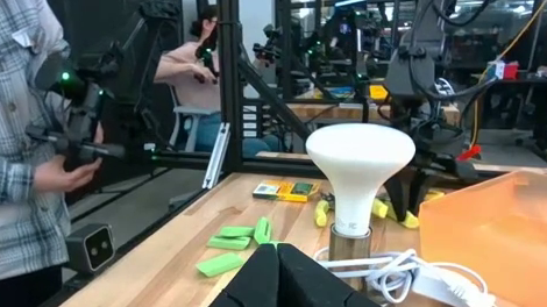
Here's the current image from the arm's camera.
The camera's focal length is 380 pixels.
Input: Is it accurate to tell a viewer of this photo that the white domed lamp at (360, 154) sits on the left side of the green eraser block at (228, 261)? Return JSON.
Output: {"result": "no"}
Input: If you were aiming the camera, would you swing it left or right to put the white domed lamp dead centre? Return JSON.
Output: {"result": "right"}
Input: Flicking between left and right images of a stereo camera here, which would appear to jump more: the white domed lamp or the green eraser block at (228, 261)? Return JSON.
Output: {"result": "the white domed lamp"}
